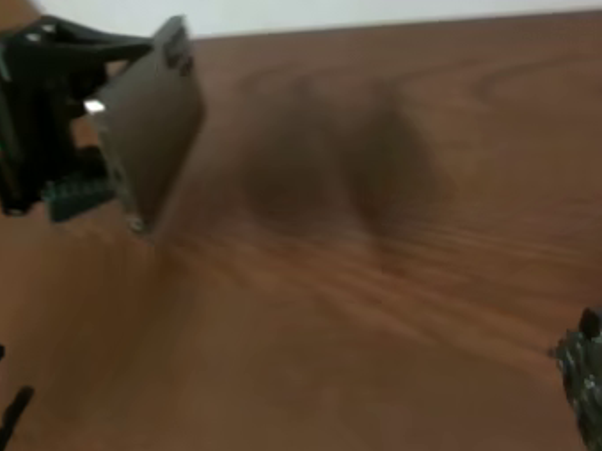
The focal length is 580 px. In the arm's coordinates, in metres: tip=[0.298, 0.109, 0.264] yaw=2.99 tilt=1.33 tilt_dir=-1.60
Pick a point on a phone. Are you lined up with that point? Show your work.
Phone: at (153, 125)
Where the gripper would land if lowered straight down: below the picture
Gap right in the picture: about -0.101 m
Gap up in the picture: about 0.209 m
Picture right, in the arm's axes = (cos(yaw), sin(yaw)) = (cos(2.99), sin(2.99)) = (-0.989, 0.151)
Picture up, in the arm's axes = (-sin(yaw), cos(yaw)) = (-0.151, -0.989)
Move = gap right * picture right + gap up * picture up = -0.101 * (-0.989, 0.151) + 0.209 * (-0.151, -0.989) = (0.068, -0.222) m
Target = tip + move = (0.298, 0.109) + (0.068, -0.222) = (0.366, -0.113) m
Length of the move = sqrt(0.068^2 + (-0.222)^2) = 0.232 m
Lined up (within 0.02 m)? 0.232 >= 0.02, so no
